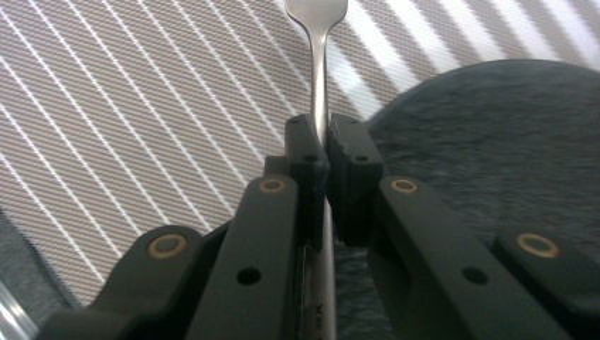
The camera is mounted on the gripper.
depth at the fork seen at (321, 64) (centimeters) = 12
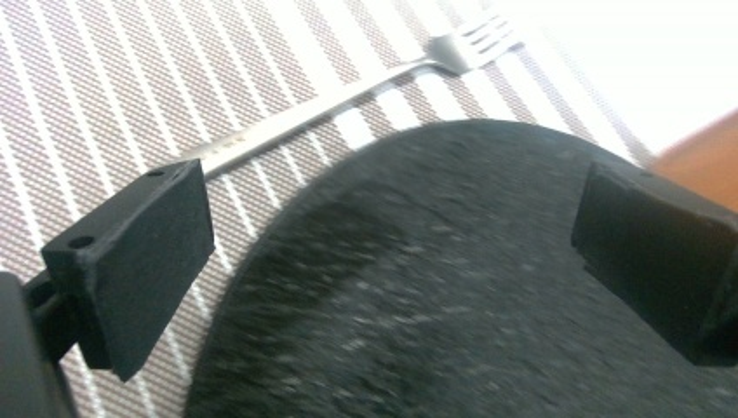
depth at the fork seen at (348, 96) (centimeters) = 16
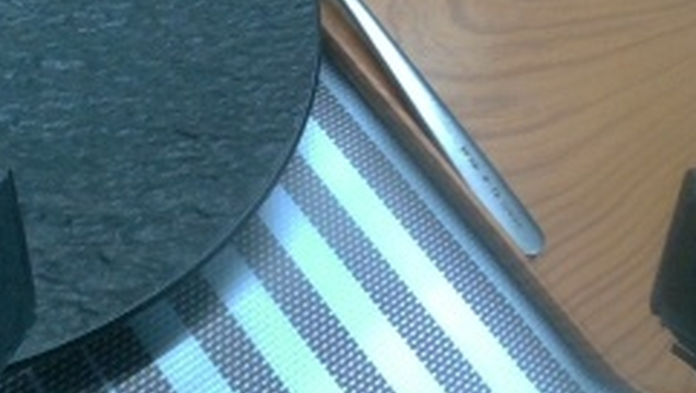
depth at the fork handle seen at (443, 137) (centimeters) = 19
